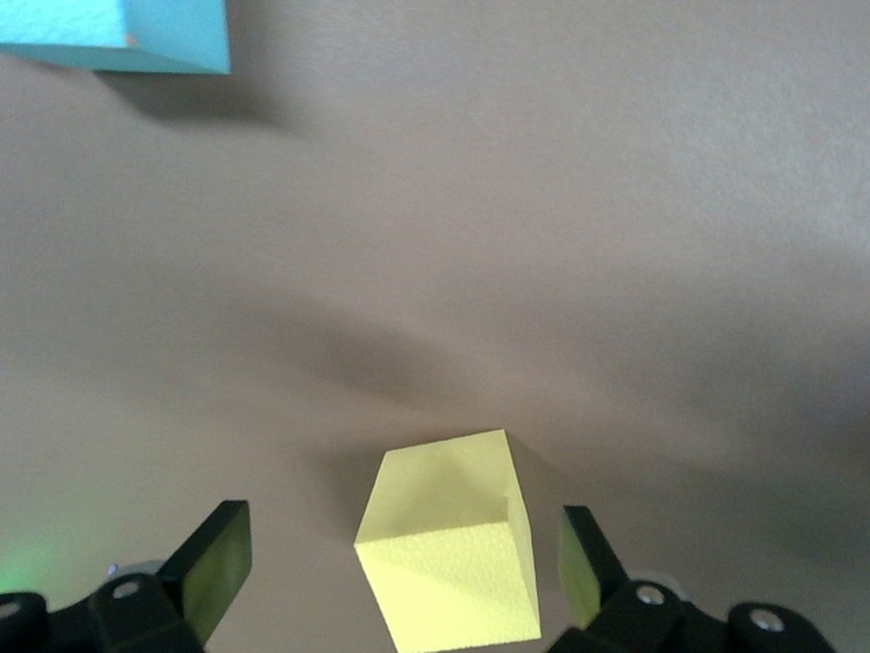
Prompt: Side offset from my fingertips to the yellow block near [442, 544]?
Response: About 0.5 in to the right, I think.

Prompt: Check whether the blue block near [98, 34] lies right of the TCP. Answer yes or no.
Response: No.

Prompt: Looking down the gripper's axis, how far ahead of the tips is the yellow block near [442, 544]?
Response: 1.1 in from the fingertips.

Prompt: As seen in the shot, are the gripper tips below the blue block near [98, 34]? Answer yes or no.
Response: Yes.

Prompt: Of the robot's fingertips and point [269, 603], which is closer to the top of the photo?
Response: The robot's fingertips are closer to the top edge than point [269, 603].

